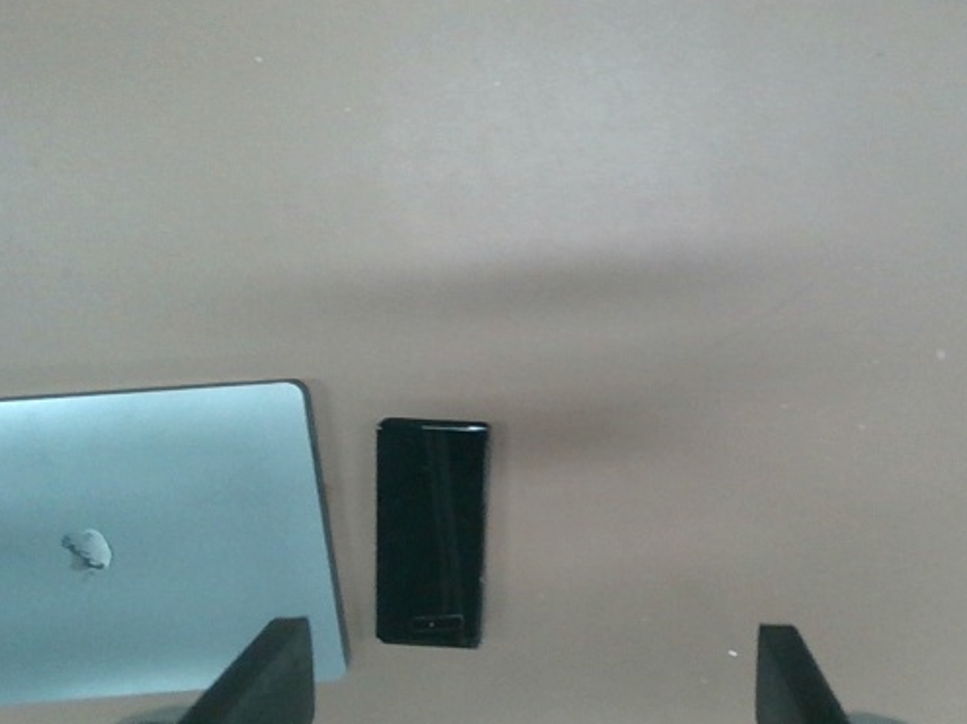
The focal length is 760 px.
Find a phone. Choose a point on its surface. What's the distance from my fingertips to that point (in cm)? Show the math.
Where the fingertips would meet: at (543, 640), depth ~ 16.4 cm
Phone: at (432, 529), depth ~ 49.5 cm
Ahead = object depth - fingertip depth = 49.5 - 16.4 = 33.1 cm
Right of the fingertips ~ -9.4 cm
Down from the fingertips ~ 4.8 cm
Total distance = sqrt(ahead**2 + right**2 + down**2) = sqrt(33.1**2 + (-9.4)**2 + 4.8**2) = 34.7 cm
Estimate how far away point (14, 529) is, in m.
0.484
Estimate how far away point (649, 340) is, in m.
0.484
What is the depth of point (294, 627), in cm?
14.2
